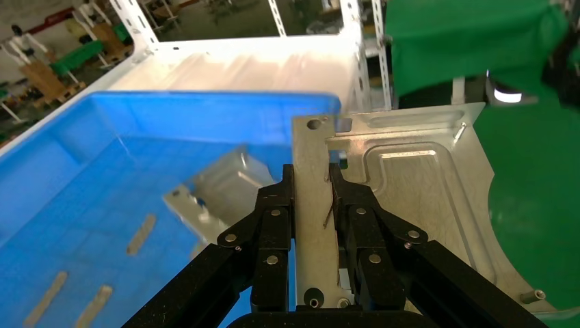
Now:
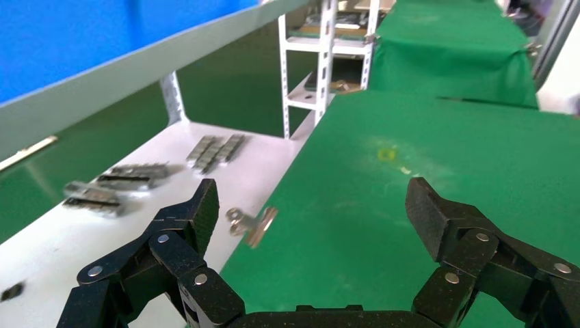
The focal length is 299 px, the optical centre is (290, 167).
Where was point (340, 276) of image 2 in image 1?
out of view
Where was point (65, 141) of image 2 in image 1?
hidden
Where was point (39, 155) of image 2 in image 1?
hidden
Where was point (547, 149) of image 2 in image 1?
out of view
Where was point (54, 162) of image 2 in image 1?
hidden
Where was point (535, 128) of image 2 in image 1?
out of view
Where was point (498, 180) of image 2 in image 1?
out of view
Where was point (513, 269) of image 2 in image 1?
on the gripper
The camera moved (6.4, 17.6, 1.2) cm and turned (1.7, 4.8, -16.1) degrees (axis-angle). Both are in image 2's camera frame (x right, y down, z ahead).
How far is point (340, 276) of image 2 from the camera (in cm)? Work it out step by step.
Match in image 1: out of view, so can't triangulate
Estimated depth ≈ 36.2 cm
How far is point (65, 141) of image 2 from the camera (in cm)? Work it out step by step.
Match in image 1: hidden, so can't triangulate
Estimated depth ≈ 214.6 cm
